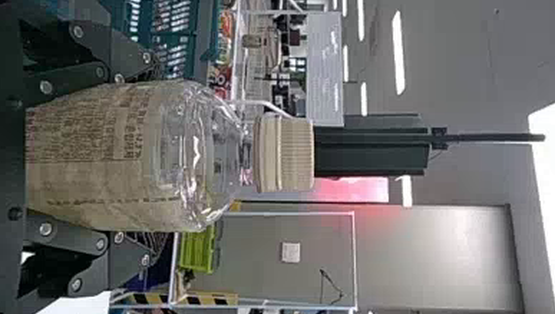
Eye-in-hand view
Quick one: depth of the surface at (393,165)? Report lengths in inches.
62.8
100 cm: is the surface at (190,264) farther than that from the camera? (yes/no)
yes
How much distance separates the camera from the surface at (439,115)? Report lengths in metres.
3.347
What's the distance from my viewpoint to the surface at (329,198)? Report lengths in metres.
2.280
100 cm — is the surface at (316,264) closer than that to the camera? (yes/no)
no
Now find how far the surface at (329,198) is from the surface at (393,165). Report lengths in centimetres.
76.5
